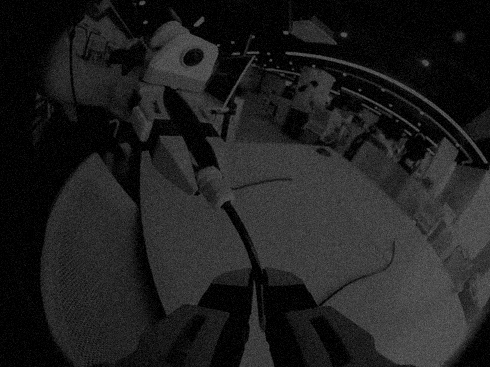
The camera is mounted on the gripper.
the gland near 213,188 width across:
2 centimeters.
